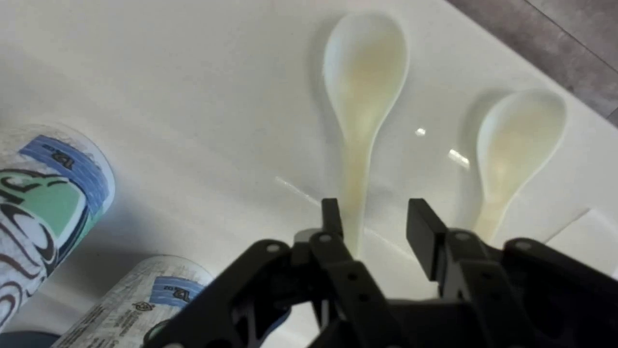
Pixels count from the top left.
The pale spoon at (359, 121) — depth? It's roughly 16.4 cm from the lens.
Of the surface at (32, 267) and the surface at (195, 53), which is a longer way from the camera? Looks like the surface at (195, 53).
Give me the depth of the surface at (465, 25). 14.9 cm, roughly.
